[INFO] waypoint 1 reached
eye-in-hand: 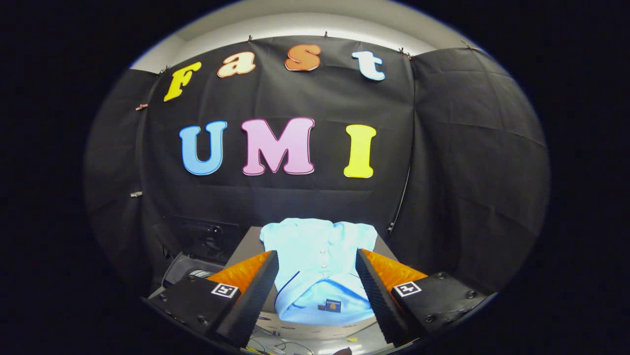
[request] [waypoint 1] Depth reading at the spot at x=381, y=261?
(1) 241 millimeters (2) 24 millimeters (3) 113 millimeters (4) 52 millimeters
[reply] 3
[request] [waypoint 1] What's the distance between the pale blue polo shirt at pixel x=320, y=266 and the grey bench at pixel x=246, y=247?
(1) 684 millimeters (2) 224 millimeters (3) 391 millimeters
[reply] 2
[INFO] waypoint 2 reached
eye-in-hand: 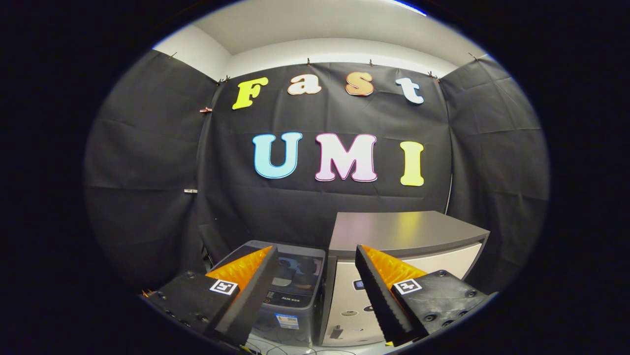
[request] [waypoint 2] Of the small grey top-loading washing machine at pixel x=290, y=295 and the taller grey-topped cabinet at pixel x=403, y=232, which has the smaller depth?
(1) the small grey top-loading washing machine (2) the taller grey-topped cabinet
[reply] 2
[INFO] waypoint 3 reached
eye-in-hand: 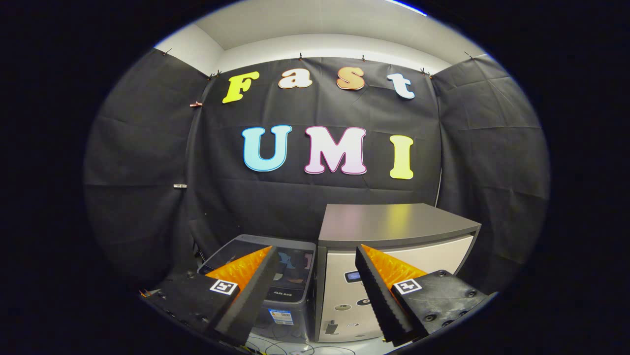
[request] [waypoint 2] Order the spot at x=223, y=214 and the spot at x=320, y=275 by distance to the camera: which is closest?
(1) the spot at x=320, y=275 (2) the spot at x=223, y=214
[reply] 1
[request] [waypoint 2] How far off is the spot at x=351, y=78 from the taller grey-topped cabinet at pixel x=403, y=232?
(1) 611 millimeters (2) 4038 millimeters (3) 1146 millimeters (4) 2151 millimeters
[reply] 3
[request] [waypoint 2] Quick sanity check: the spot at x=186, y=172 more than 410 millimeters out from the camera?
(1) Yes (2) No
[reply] 1
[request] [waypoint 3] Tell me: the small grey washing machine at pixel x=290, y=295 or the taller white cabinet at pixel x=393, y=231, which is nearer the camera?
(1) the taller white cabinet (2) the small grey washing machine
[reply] 1
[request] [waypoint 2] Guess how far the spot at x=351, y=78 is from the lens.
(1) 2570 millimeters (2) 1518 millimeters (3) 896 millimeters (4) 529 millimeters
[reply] 3
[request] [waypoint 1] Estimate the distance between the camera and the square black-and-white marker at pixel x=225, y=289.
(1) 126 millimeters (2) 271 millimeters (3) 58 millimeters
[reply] 3
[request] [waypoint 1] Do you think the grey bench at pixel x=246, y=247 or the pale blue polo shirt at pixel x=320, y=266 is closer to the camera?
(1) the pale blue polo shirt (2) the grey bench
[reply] 1
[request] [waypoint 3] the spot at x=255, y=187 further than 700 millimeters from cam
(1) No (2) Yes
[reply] 2
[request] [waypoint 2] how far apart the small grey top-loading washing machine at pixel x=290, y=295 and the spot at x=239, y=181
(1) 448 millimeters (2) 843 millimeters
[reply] 2
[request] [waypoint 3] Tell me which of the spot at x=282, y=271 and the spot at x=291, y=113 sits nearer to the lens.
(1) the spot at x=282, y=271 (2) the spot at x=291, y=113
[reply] 1
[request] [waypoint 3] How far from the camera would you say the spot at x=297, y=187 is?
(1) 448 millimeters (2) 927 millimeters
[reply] 2
